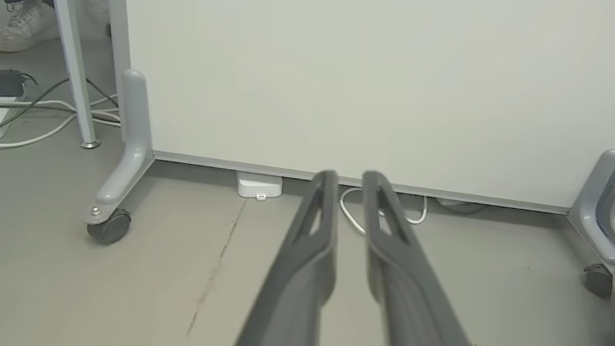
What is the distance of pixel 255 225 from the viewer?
814 mm

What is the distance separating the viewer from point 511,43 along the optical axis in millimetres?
655

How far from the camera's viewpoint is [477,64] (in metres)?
0.683

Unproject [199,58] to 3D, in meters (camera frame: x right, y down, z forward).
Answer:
(-0.188, -0.203, 0.731)

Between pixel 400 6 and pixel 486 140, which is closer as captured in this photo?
pixel 400 6

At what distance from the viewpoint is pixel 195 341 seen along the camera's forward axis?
1.991 ft

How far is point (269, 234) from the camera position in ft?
2.621

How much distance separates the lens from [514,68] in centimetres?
68.0

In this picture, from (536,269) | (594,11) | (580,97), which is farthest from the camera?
(536,269)

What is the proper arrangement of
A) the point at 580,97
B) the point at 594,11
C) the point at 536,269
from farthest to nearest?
the point at 536,269 > the point at 580,97 > the point at 594,11

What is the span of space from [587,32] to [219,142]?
0.715m

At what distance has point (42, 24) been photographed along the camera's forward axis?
4.766ft

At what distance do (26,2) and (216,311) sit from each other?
4.558 ft

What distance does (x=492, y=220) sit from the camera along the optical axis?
35.75 inches

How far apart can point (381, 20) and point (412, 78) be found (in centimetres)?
12.1

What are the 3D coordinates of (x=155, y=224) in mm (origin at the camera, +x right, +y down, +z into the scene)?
(-278, 95, 792)

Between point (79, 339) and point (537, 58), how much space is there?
0.847 m

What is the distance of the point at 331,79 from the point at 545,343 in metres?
0.594

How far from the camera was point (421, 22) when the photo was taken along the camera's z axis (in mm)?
655

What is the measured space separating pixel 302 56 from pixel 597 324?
2.406 feet

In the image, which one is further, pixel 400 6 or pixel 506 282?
pixel 506 282

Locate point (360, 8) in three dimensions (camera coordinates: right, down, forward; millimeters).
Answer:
(89, -275, 652)

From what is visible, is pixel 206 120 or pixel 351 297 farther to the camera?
pixel 206 120
